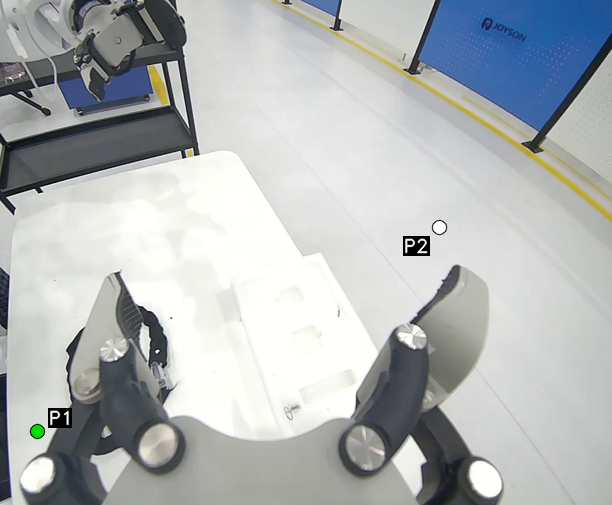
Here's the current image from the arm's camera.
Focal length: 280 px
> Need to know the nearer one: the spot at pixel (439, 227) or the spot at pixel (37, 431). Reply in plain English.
For the spot at pixel (439, 227) versus the spot at pixel (37, 431), closer to the camera is the spot at pixel (37, 431).
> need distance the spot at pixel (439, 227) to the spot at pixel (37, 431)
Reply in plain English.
The 3D distance between the spot at pixel (439, 227) and the spot at pixel (37, 431) comes to 1.77 metres.
